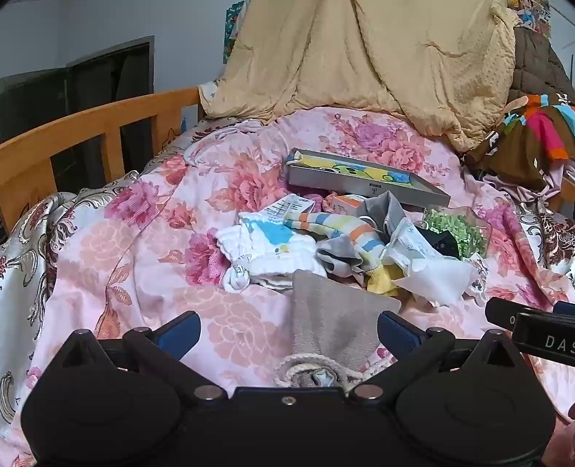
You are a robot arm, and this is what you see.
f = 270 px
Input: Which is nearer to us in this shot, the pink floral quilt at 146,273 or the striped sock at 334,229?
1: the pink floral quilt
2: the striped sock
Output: 1
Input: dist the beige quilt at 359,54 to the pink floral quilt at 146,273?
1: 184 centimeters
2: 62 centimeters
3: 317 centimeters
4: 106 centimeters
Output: 4
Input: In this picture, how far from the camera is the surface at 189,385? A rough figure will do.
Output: 6 centimeters.
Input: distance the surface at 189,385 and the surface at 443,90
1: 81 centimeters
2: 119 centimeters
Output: 2
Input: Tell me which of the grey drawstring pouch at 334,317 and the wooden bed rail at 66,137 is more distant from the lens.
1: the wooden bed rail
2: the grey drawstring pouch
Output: 1
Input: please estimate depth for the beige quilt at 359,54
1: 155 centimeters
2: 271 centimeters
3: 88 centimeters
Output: 3
